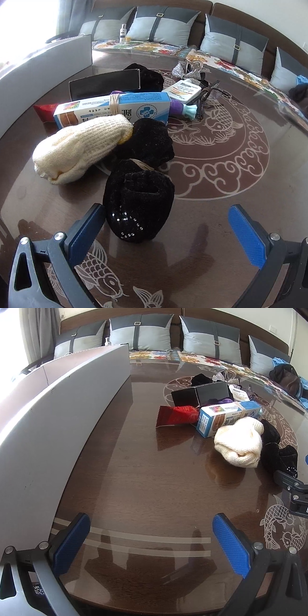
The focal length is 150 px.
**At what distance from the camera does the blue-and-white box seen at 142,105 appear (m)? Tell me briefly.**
Somewhere near 0.155 m.

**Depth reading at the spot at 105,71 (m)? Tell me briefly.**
Approximately 0.309 m.

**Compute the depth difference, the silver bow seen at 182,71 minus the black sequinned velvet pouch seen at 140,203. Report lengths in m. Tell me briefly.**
0.193 m behind.

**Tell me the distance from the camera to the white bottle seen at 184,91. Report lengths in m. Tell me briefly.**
About 0.238 m from the camera.

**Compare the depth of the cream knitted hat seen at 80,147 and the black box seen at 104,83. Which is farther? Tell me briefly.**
The black box lies farther out.

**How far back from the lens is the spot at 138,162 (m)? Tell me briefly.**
Roughly 0.118 m from the viewpoint.

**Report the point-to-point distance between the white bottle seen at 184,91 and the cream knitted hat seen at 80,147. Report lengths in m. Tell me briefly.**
About 0.199 m, straight-line.

